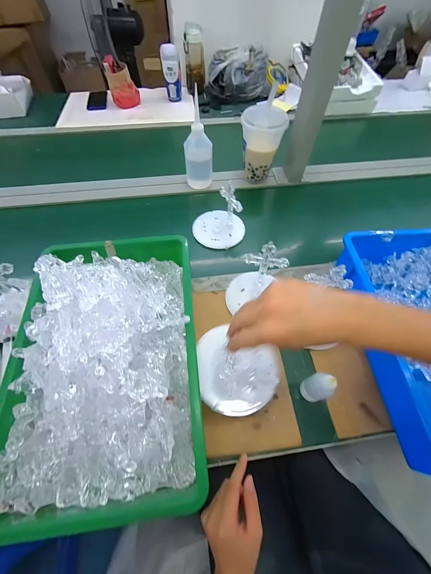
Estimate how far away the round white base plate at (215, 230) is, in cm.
61.1
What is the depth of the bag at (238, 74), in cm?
96.4
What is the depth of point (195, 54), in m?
0.924
